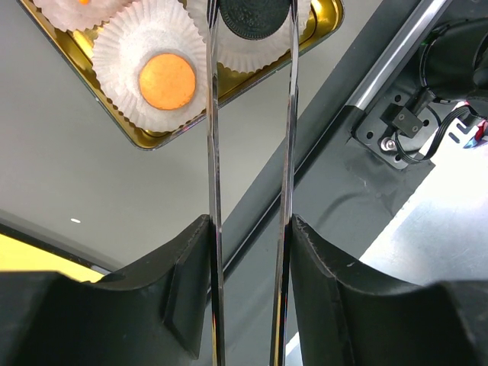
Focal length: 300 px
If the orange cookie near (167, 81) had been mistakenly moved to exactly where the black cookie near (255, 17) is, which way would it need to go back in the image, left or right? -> left
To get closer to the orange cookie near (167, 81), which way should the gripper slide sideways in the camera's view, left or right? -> left
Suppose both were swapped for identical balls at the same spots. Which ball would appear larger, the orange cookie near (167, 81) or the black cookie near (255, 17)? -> the black cookie
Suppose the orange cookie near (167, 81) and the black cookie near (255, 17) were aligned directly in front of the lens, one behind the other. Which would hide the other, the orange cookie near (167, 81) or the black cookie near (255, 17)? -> the black cookie
